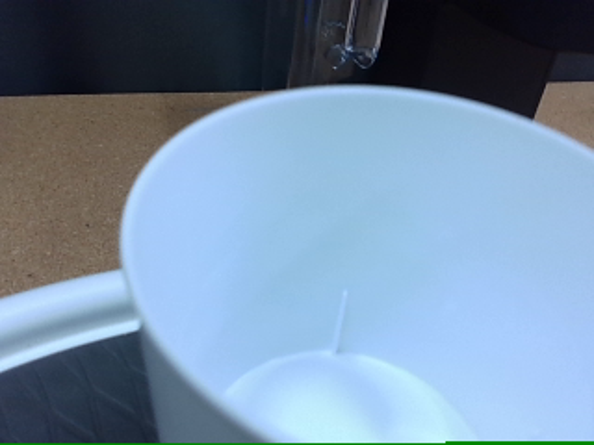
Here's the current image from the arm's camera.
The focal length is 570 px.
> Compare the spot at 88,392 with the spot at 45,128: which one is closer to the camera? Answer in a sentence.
Comparing how far the spot at 88,392 and the spot at 45,128 are from the camera, the nearer is the spot at 88,392.
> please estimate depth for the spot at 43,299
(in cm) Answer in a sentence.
The distance from the camera to the spot at 43,299 comes out to 14.9 cm.
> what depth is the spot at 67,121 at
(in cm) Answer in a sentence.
In camera coordinates, the spot at 67,121 has a depth of 59.6 cm.
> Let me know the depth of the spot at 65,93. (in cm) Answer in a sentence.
Seen from the camera, the spot at 65,93 lies at a depth of 65.6 cm.
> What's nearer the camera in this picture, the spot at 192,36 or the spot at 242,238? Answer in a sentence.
Checking the spot at 192,36 against the spot at 242,238, the one with less depth is the spot at 242,238.
